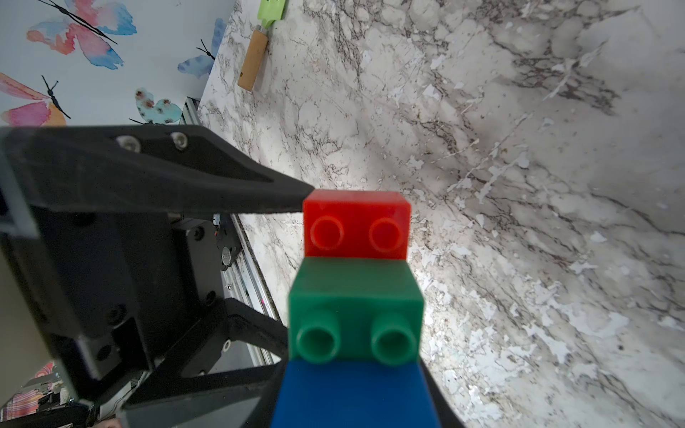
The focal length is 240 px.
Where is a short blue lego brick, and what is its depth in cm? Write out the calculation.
Location: (381, 404)
Opposite edges: (279, 393), (429, 393)
Apparent size = 429 − 279 = 150 px
Actual size ≈ 3.5 cm
Distance = focal length × actual size / apparent size = 240 × 3.5 / 150 = 5.6 cm
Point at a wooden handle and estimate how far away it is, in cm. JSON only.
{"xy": [258, 42], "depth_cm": 36.4}
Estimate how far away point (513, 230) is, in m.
0.176
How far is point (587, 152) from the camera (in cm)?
15.3
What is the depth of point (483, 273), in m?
0.187
